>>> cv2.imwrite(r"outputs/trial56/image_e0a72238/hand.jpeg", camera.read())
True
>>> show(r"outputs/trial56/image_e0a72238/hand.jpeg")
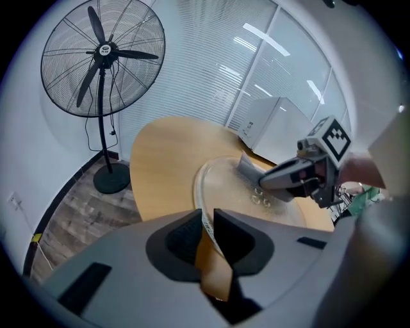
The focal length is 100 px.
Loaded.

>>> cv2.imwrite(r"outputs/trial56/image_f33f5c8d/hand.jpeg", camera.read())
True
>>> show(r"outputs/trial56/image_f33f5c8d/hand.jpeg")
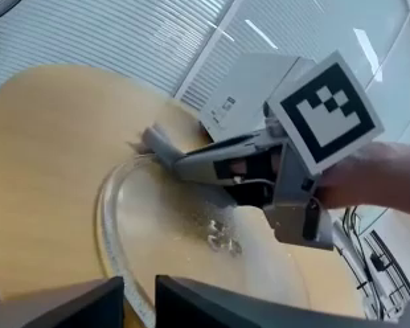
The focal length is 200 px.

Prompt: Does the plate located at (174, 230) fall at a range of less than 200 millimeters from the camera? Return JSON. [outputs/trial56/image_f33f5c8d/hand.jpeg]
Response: {"answer": true}

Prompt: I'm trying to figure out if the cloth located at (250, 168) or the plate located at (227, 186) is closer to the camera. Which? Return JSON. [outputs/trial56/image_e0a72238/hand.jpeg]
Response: {"answer": "plate"}

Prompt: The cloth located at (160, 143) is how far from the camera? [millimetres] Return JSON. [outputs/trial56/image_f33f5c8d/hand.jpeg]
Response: {"answer_mm": 239}

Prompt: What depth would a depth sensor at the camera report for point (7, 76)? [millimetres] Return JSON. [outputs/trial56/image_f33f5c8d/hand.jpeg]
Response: {"answer_mm": 558}

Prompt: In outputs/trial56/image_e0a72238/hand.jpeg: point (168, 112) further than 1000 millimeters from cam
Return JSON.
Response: {"answer": false}

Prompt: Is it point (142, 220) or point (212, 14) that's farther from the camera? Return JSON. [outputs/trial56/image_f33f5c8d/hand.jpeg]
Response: {"answer": "point (212, 14)"}

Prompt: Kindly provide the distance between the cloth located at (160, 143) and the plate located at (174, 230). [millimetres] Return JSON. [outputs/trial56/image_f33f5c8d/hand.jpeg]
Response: {"answer_mm": 117}

